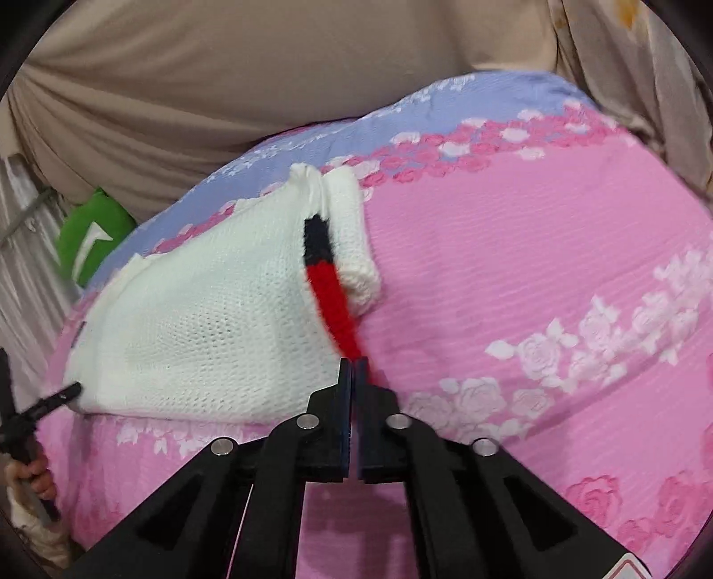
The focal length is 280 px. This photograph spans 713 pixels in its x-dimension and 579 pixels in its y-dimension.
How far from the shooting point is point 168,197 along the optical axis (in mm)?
625

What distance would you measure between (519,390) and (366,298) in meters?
0.10

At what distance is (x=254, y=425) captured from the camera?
14.8 centimetres

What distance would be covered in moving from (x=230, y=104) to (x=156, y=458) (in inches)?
22.94

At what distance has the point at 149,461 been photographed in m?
0.15

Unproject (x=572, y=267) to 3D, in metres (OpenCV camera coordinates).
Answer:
(0.142, -0.016, 0.140)

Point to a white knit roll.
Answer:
(354, 245)

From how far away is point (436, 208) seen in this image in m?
0.21

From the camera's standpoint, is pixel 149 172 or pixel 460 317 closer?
pixel 460 317

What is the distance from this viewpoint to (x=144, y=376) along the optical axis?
16.8 cm

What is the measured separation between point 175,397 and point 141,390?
0.05m

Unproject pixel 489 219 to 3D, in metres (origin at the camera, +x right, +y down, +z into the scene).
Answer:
(0.102, -0.055, 0.189)

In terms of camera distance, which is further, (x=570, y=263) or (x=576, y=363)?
(x=570, y=263)

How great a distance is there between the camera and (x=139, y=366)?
17.4cm

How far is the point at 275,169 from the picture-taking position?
377 mm

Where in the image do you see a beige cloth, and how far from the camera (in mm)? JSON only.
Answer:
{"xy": [222, 75], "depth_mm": 353}

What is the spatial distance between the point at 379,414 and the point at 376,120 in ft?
1.31

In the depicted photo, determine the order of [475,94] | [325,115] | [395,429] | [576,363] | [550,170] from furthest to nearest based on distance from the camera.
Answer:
[325,115]
[475,94]
[550,170]
[576,363]
[395,429]

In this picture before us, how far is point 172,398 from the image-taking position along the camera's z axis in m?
0.15
